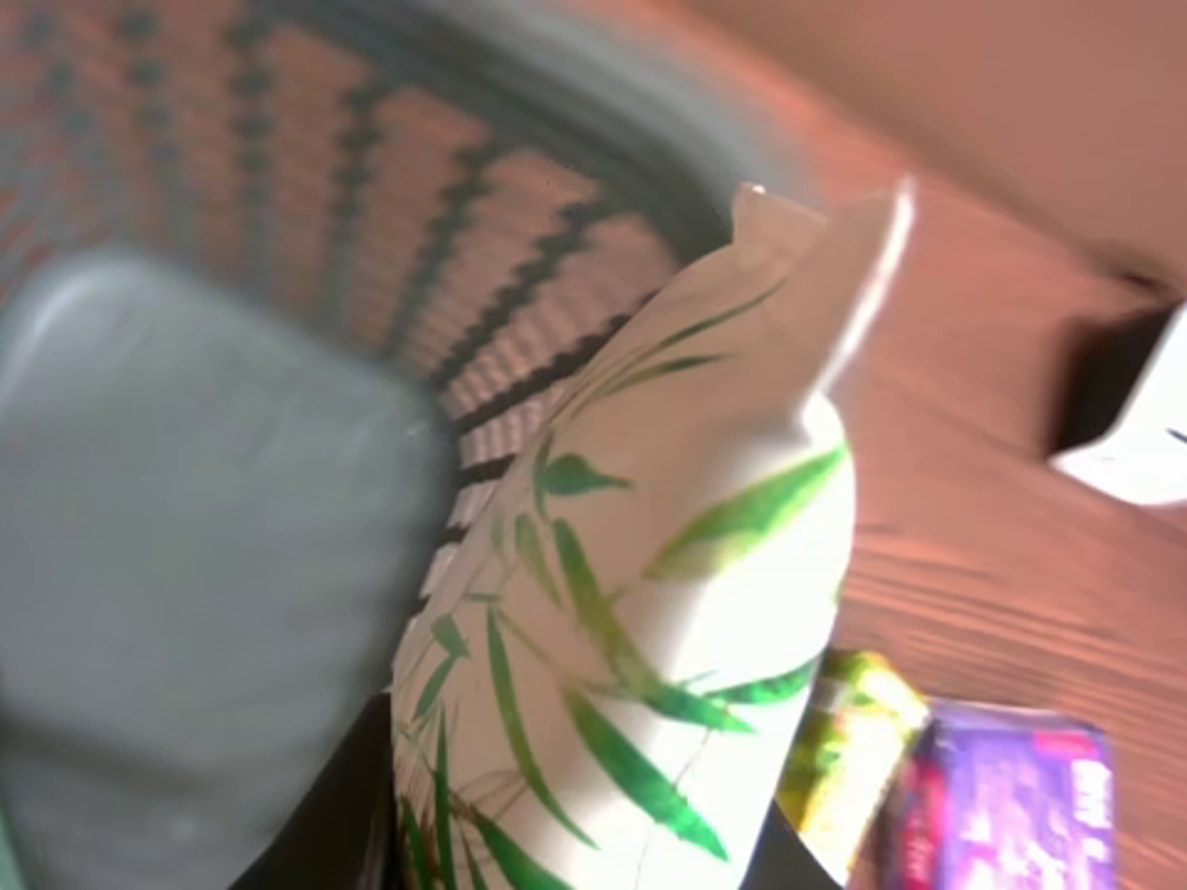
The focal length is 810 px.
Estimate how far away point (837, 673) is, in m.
0.468
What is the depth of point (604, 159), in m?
0.211
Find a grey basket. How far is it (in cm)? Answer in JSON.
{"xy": [181, 263], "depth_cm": 39.0}
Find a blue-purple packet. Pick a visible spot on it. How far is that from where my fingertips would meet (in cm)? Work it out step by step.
Where the fingertips would meet: at (505, 732), depth ≈ 9.5 cm
Blue-purple packet: at (1000, 812), depth ≈ 44.8 cm
Ahead = object depth − fingertip depth = 44.8 − 9.5 = 35.3 cm
Right of the fingertips ≈ 27.5 cm
Down from the fingertips ≈ 17.1 cm
Total distance = √(ahead² + right² + down²) = √(35.3² + 27.5² + 17.1²) = 47.9 cm
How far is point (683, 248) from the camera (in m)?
0.218
